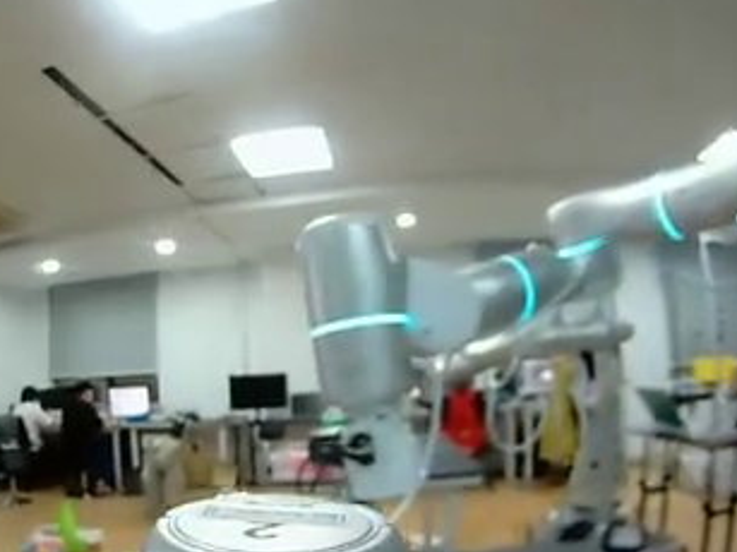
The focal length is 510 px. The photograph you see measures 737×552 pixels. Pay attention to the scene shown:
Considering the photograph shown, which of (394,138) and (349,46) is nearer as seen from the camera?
(349,46)

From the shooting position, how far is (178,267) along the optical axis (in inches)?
198.72

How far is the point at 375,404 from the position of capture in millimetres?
479

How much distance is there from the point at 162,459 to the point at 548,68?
143.25 inches

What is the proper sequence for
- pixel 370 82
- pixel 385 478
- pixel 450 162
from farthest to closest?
pixel 450 162 > pixel 370 82 > pixel 385 478

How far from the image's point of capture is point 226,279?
5037mm

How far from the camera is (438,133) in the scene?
11.032 ft

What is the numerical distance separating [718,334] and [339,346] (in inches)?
192.26

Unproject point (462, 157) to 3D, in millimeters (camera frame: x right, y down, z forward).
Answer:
(716, -897, 3723)

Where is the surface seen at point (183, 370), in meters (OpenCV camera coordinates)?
(-1.849, 0.939, 4.809)

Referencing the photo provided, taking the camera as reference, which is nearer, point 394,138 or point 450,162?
point 394,138

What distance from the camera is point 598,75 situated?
8.700ft

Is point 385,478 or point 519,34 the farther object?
point 519,34

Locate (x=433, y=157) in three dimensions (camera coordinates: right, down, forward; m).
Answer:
(0.497, -0.888, 3.719)

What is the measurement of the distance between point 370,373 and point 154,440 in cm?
369.3

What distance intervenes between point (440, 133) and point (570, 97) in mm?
926

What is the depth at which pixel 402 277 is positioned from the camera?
535mm

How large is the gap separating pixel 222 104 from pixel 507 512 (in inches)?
128.02

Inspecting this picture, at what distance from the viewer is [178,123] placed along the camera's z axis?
2.812 m

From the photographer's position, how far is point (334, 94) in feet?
9.200

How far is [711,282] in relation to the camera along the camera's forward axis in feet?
13.688

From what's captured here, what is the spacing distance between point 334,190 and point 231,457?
260.9 cm

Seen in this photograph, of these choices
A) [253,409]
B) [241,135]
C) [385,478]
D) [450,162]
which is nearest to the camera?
[385,478]
